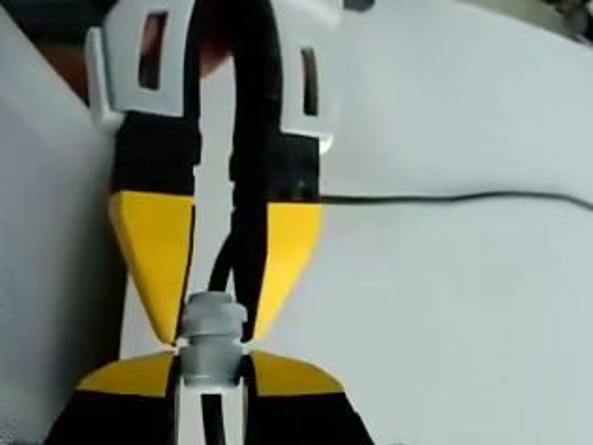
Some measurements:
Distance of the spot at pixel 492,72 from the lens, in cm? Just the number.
47.2
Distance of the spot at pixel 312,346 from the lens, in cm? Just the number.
25.9
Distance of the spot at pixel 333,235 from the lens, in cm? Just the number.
30.1
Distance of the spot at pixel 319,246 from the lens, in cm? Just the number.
29.4
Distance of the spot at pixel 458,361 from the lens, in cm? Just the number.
27.6
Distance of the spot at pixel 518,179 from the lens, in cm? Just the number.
38.3
